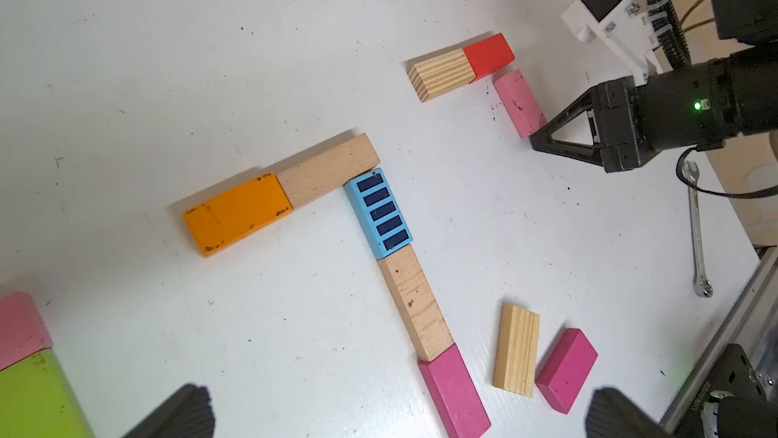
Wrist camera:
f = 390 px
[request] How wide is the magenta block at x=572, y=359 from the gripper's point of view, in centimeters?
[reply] Approx. 3.6 centimeters.
